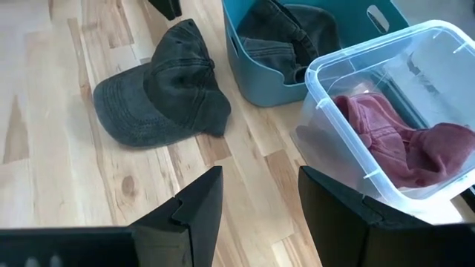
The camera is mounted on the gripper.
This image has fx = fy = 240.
Would tapping the grey hat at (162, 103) from the left move it closer to the middle of the image?
Yes.

Which direction, left or right, would the grey hat travel in this view if relocated farther from the gripper on the same side?
Left.

